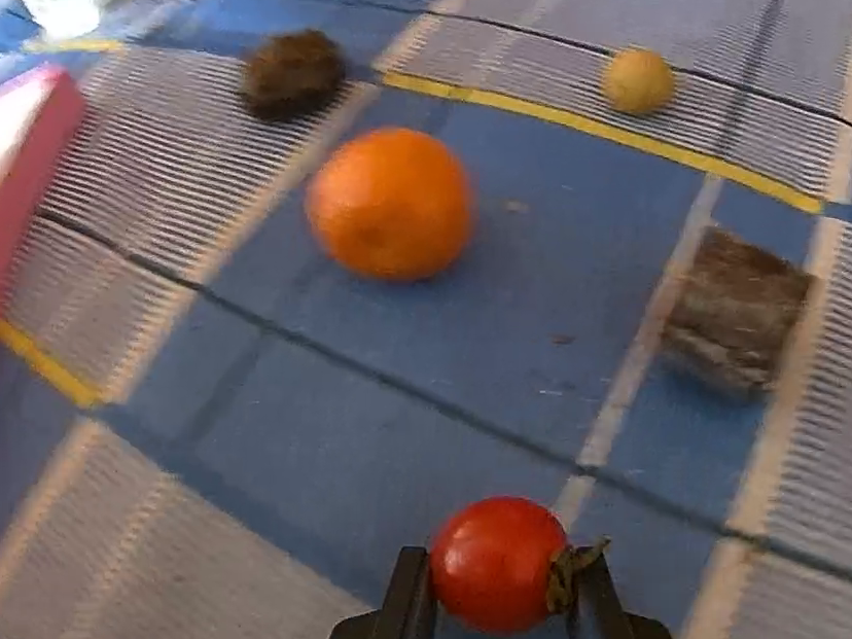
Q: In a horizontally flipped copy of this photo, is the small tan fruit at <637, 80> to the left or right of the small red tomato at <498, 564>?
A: Left.
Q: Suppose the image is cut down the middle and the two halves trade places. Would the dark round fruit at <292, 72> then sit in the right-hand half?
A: Yes.
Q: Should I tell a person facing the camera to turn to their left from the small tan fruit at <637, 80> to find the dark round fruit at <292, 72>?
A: No.
